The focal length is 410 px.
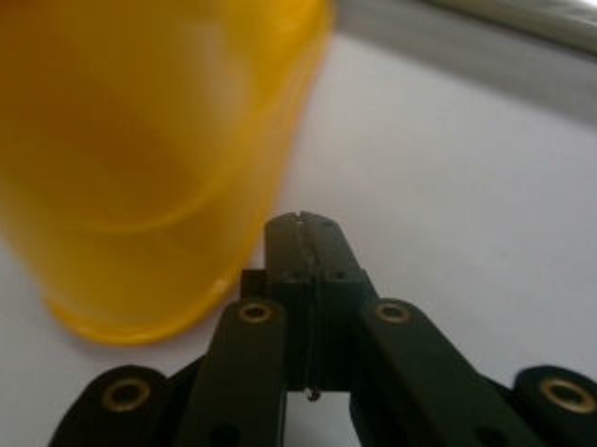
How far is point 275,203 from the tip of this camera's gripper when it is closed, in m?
0.028

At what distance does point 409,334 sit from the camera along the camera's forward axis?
0.216ft

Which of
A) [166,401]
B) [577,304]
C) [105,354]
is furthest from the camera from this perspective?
[577,304]

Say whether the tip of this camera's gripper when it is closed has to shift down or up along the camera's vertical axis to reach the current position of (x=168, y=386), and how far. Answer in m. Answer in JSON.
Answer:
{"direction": "down", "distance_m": 0.016}

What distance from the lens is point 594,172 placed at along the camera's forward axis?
152 millimetres

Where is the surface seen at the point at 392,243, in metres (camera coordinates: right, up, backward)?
(0.031, -0.006, -0.137)

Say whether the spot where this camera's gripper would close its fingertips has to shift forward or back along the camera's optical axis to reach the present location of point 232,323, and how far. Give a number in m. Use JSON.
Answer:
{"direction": "back", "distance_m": 0.045}

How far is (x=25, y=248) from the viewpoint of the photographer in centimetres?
12.4

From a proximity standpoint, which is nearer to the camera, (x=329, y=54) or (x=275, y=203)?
(x=275, y=203)

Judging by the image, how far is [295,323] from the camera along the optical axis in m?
0.077

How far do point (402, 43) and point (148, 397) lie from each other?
18.6 cm

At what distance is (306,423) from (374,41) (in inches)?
6.45

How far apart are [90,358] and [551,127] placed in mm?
181

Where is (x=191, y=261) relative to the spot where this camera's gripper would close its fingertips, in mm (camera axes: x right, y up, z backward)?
(-31, -5, -7)

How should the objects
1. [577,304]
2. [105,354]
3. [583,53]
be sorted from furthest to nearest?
[583,53] → [577,304] → [105,354]

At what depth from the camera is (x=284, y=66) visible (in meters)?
0.178

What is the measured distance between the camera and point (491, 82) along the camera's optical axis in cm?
17.6

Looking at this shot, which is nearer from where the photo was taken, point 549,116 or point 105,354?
point 105,354

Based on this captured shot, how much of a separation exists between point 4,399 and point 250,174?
103mm

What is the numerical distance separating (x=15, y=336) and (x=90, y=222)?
4.2 cm

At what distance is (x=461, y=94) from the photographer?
172mm

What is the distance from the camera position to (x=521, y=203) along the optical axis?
0.145 m

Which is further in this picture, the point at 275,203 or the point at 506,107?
the point at 506,107

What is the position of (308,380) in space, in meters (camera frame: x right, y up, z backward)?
(0.002, -0.030, -0.077)

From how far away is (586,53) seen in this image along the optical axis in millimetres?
183

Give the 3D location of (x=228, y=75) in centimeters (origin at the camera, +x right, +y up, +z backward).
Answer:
(-2.9, 6.2, -16.7)

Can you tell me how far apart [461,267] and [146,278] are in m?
0.097
